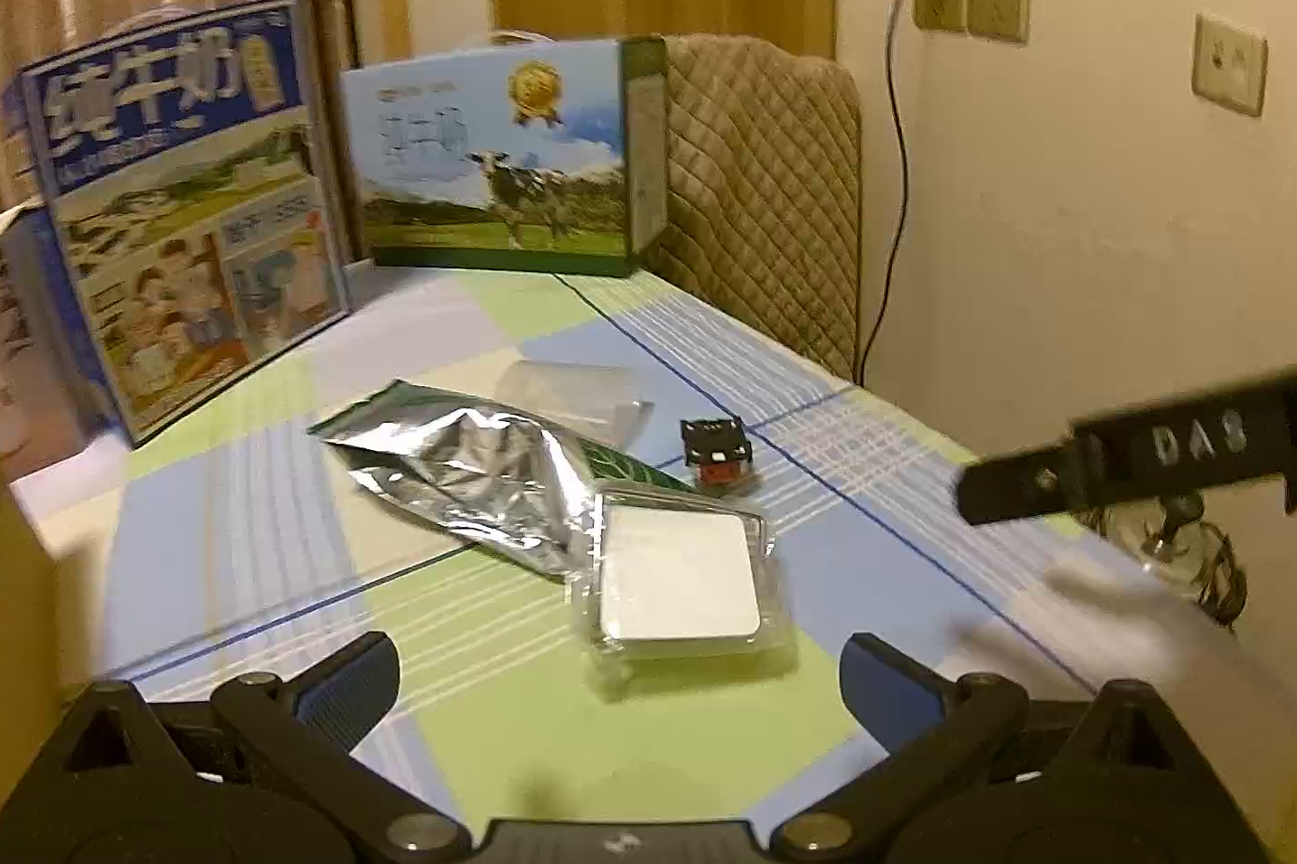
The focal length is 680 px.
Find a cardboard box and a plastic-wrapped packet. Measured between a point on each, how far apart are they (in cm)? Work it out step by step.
Cardboard box: at (515, 157), depth ≈ 51.4 cm
Plastic-wrapped packet: at (671, 573), depth ≈ 24.0 cm
Gap across the image ≈ 31.6 cm
Depth gap = 51.4 - 24.0 = 27.4 cm
Total distance = sqrt(gap across the image^2 + depth gap^2) = sqrt(31.6^2 + 27.4^2) = 41.8 cm
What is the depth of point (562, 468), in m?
0.292
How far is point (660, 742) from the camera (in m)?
0.224
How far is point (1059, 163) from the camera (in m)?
0.599
